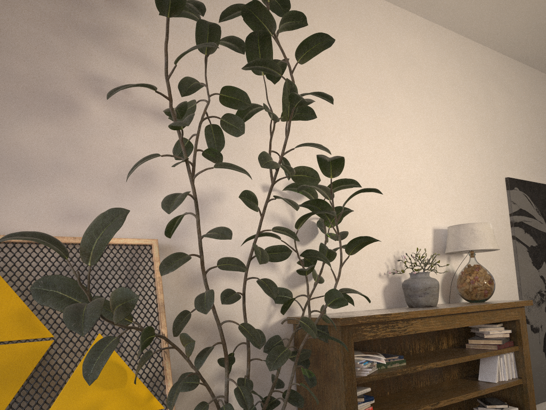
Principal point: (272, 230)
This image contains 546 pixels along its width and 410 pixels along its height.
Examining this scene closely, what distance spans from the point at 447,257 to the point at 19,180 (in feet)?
9.89

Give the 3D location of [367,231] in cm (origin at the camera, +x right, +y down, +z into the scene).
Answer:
(65, 1, 325)

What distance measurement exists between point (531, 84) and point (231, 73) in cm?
373

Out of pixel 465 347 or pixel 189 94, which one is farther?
pixel 465 347

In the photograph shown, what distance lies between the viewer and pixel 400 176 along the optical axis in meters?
3.53

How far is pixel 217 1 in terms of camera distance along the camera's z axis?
2789 mm

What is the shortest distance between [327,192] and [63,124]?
1300 millimetres

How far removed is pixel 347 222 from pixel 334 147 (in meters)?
0.52

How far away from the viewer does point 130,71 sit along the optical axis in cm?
242

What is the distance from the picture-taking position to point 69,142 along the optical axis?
2201 mm

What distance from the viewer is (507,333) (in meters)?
3.39

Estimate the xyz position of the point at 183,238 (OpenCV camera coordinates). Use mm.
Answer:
(-466, 41, 2462)

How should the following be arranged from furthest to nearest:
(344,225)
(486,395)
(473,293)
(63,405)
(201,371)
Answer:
(486,395)
(473,293)
(344,225)
(201,371)
(63,405)

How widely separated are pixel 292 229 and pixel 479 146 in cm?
230

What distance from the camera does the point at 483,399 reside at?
11.2ft

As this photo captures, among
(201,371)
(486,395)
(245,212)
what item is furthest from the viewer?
(486,395)

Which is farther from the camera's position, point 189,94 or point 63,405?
point 189,94

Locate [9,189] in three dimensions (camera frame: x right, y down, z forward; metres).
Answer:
(-1.13, -0.18, 2.03)

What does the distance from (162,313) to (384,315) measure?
3.89 ft

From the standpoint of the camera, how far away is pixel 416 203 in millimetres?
3597

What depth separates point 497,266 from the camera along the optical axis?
4.12 metres

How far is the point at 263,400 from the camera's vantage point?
87.8 inches

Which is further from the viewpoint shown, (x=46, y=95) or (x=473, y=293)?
(x=473, y=293)
